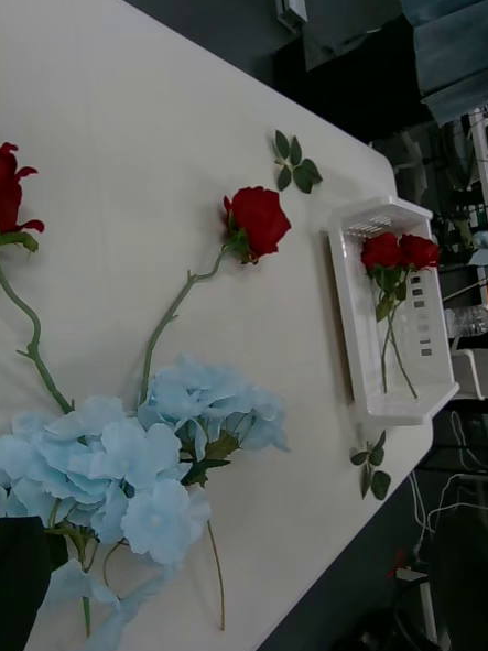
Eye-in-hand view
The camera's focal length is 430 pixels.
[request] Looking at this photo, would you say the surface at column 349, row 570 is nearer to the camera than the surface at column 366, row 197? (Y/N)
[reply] N.
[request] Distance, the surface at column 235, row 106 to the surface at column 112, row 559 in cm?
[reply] 55.1
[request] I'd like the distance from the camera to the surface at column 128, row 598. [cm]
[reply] 26.5
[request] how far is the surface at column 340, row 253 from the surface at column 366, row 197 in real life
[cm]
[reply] 29.0
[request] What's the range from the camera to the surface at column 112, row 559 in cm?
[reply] 36.6
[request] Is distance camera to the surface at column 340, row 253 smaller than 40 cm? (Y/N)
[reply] N.
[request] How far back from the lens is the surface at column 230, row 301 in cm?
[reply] 52.6
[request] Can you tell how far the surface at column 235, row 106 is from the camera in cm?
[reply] 58.1
